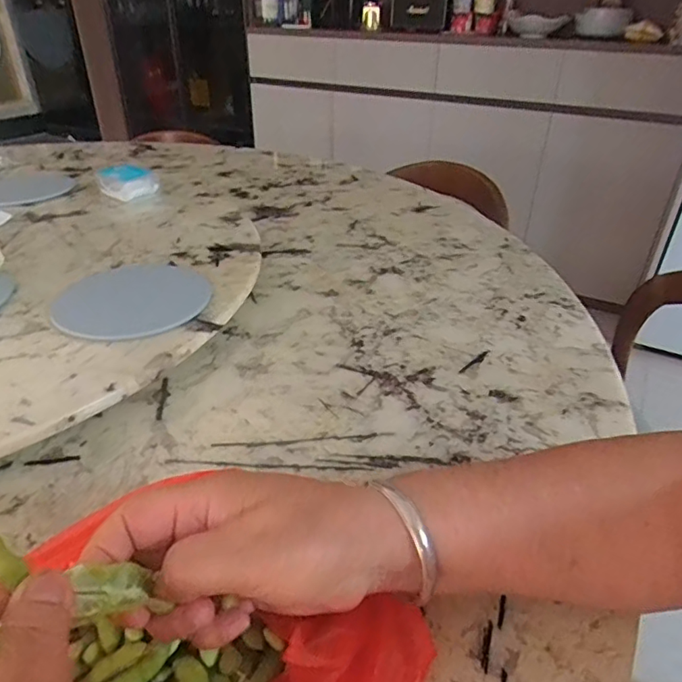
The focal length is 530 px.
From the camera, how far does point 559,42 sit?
1.095 meters

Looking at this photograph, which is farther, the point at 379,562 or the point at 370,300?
the point at 370,300

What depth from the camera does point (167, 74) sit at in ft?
7.984

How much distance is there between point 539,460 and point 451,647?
0.117 m

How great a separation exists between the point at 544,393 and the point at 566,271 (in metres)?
1.240

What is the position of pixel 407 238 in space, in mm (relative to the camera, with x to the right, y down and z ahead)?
(95, -146, 749)

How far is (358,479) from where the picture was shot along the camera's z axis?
396 millimetres

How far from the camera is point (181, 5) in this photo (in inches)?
83.29

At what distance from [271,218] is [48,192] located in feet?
1.159

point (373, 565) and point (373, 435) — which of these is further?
point (373, 435)

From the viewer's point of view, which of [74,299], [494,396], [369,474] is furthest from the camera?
[74,299]

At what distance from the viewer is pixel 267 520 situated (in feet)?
0.762

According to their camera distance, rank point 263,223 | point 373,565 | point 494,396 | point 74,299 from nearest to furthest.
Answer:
point 373,565, point 494,396, point 74,299, point 263,223

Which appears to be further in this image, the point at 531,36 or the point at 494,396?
the point at 531,36

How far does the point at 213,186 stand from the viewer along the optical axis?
37.48 inches

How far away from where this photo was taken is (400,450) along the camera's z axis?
423mm

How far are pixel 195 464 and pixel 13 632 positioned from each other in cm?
23.2

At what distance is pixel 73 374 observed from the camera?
0.448m

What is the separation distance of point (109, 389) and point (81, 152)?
0.911 metres

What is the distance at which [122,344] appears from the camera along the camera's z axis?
0.486 meters

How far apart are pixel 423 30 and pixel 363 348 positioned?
1.404 m

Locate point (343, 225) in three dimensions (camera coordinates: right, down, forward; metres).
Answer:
(0.004, -0.175, 0.799)

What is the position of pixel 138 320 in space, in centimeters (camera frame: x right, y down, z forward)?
(-19.9, -2.0, 51.9)
